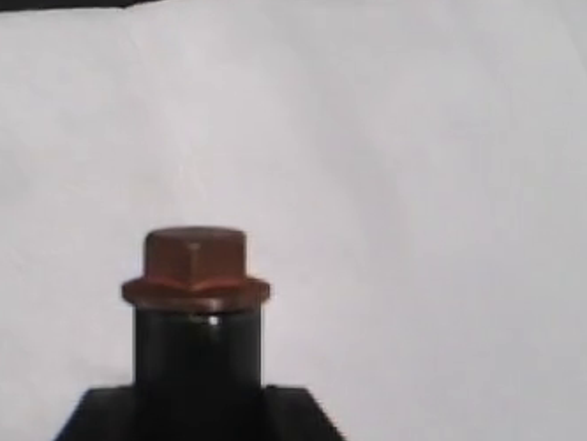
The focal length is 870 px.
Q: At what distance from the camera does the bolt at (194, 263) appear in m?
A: 0.106
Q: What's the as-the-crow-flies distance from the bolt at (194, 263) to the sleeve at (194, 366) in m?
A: 0.012
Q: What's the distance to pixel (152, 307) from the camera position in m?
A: 0.106
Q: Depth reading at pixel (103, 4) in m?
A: 0.351
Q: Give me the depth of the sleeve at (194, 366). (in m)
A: 0.104
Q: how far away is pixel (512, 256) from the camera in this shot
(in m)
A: 0.480
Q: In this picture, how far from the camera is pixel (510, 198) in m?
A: 0.494
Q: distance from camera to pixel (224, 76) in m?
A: 0.378
